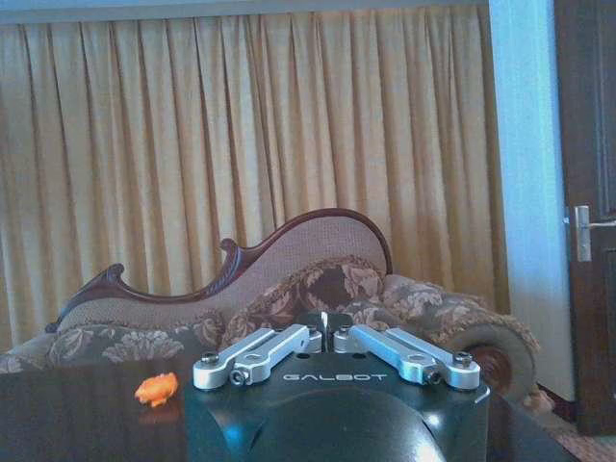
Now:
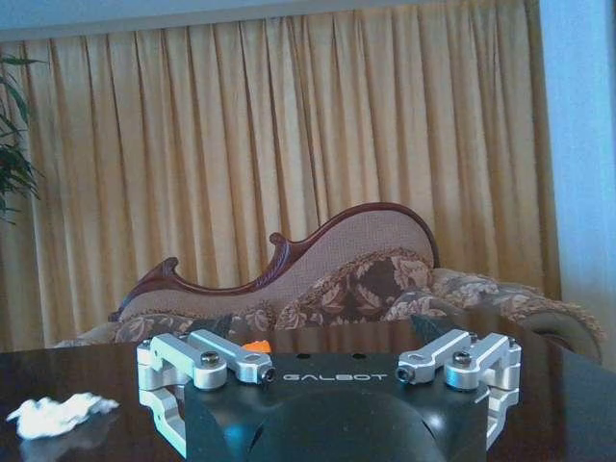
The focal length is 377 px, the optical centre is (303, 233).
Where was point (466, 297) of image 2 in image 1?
[412, 308]
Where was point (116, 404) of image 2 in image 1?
out of view
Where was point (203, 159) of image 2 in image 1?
[154, 160]
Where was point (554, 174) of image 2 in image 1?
[504, 182]
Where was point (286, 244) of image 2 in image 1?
[237, 251]
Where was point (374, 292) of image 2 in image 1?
[324, 300]
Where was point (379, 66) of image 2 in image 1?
[337, 70]
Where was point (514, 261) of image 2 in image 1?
[467, 265]
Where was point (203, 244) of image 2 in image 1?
[154, 249]
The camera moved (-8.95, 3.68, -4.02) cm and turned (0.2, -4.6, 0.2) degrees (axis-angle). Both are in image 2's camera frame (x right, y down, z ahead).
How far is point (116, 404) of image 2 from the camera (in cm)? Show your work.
Match in image 1: out of view, so can't triangulate
Depth ~ 48.2 cm
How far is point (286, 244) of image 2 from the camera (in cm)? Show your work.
Match in image 1: (237, 251)
Lens distortion: small
Corrected for the turn = (237, 251) rotated by (-0.2, 4.6, -0.2) degrees = (268, 252)
Shift in x = 268 - 286 = -18 px
Pixels from centre = 268 - 303 = -35 px
Depth = (focal length * move right - pixels from centre * move ahead) / shift = (377 * (-8.95) - (-35) * (-4.02)) / (-18) = (-3374.15 - 140.7) / (-18) = -3514.85 / (-18) = 195.3 cm
